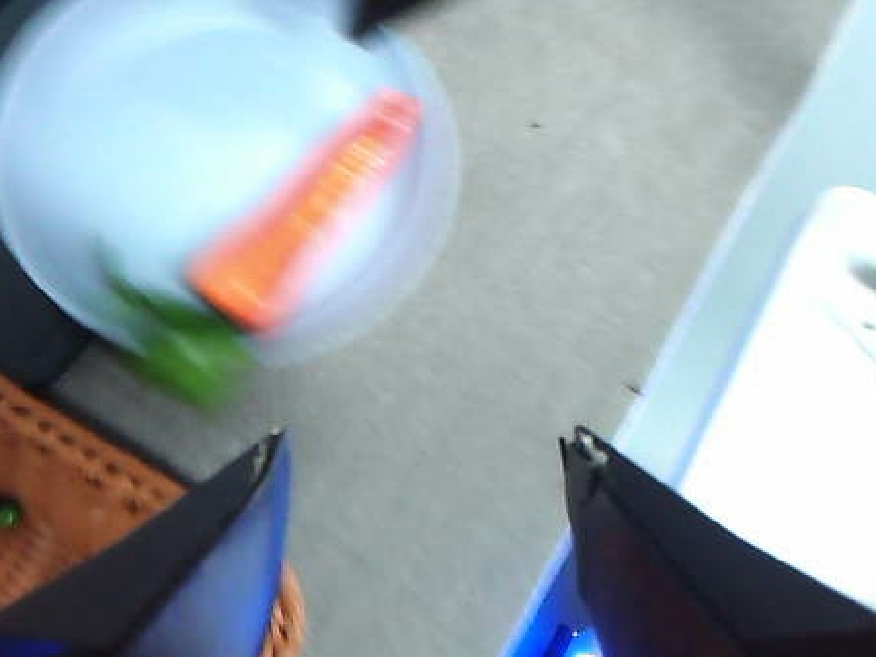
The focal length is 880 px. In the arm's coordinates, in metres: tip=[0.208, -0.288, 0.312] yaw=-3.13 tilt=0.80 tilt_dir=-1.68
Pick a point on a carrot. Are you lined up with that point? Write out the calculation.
Carrot: pixel (307, 209)
Where the gripper would land if it went straight down: (348, 629)
Gap right in the picture: about -0.029 m
Gap up in the picture: about 0.174 m
Picture right, in the arm's axes = (cos(yaw), sin(yaw)) = (cos(-3.13), sin(-3.13)) = (-1.000, -0.012)
Picture up, in the arm's axes = (-sin(yaw), cos(yaw)) = (0.012, -1.000)
Move = gap right * picture right + gap up * picture up = -0.029 * (-1.000, -0.012) + 0.174 * (0.012, -1.000) = (0.031, -0.174) m
Target = tip + move = (0.208, -0.288) + (0.031, -0.174) = (0.239, -0.462) m
Distance to move = sqrt(0.031^2 + (-0.174)^2) = 0.177 m
Lined up (within 0.02 m)? 0.177 >= 0.02, so no
